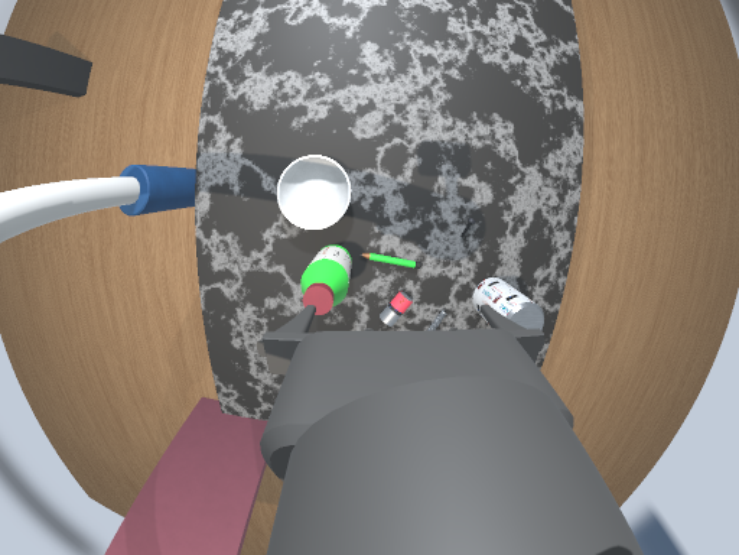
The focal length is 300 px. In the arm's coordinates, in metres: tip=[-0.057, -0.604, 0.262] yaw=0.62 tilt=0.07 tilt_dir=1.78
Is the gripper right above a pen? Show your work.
Pen: pixel (393, 260)
Where the gripper would land: (377, 236)
Gap right in the image ≈ 0.023 m
Gap up in the image ≈ -0.033 m
Image right, in the arm's axes = (cos(yaw), sin(yaw)) = (cos(0.62), sin(0.62)) = (0.814, 0.581)
Image up, in the arm's axes = (-sin(yaw), cos(yaw)) = (-0.581, 0.814)
Move = gap right · image right + gap up · image up = 0.023 · (0.814, 0.581) + (-0.033) · (-0.581, 0.814) = (0.038, -0.013) m
New position = tip + move = (-0.057, -0.604) + (0.038, -0.013) = (-0.019, -0.617) m
Length of the move = √(0.038² + (-0.013)²) = 0.040 m
Lined up (within 0.02 m)? 0.040 ≥ 0.02, so no
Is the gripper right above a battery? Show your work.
Battery: pixel (396, 308)
Where the gripper would land: (377, 236)
Gap right in the image ≈ 0.027 m
Gap up in the image ≈ -0.102 m
Image right, in the arm's axes = (cos(yaw), sin(yaw)) = (cos(0.62), sin(0.62)) = (0.814, 0.581)
Image up, in the arm's axes = (-sin(yaw), cos(yaw)) = (-0.581, 0.814)
Move = gap right · image right + gap up · image up = 0.027 · (0.814, 0.581) + (-0.102) · (-0.581, 0.814) = (0.081, -0.067) m
New position = tip + move = (-0.057, -0.604) + (0.081, -0.067) = (0.024, -0.671) m
Length of the move = √(0.081² + (-0.067)²) = 0.105 m
Lined up (within 0.02 m)? 0.105 ≥ 0.02, so no
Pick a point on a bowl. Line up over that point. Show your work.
Bowl: pixel (313, 192)
Where the gripper would land: (377, 236)
Gap right in the image ≈ -0.091 m
Gap up in the image ≈ 0.065 m
Image right, in the arm's axes = (cos(yaw), sin(yaw)) = (cos(0.62), sin(0.62)) = (0.814, 0.581)
Image up, in the arm's axes = (-sin(yaw), cos(yaw)) = (-0.581, 0.814)
Move = gap right · image right + gap up · image up = -0.091 · (0.814, 0.581) + 0.065 · (-0.581, 0.814) = (-0.112, 0.000) m
New position = tip + move = (-0.057, -0.604) + (-0.112, 0.000) = (-0.169, -0.604) m
Length of the move = √((-0.112)² + 0.000²) = 0.112 m
Lined up already (within 0.02 m)? 0.112 ≥ 0.02, so no
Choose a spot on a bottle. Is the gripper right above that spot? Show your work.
Bottle: pixel (328, 278)
Where the gripper would land: (377, 236)
Gap right in the image ≈ -0.057 m
Gap up in the image ≈ -0.023 m
Image right, in the arm's axes = (cos(yaw), sin(yaw)) = (cos(0.62), sin(0.62)) = (0.814, 0.581)
Image up, in the arm's axes = (-sin(yaw), cos(yaw)) = (-0.581, 0.814)
Move = gap right · image right + gap up · image up = -0.057 · (0.814, 0.581) + (-0.023) · (-0.581, 0.814) = (-0.033, -0.052) m
New position = tip + move = (-0.057, -0.604) + (-0.033, -0.052) = (-0.090, -0.656) m
Length of the move = √((-0.033)² + (-0.052)²) = 0.062 m
Lined up (within 0.02 m)? 0.062 ≥ 0.02, so no
